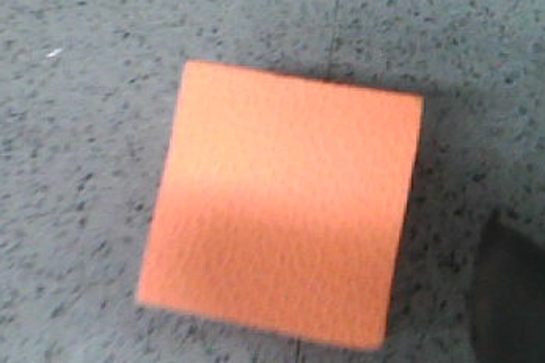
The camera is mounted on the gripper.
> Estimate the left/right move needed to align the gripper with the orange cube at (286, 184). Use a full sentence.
With respect to the gripper tips, the lateral displacement of the orange cube at (286, 184) is 0.016 m to the right.
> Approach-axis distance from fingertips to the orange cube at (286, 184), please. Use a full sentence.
Along the tool axis, the orange cube at (286, 184) sits beyond the tool tip by 0.070 m.
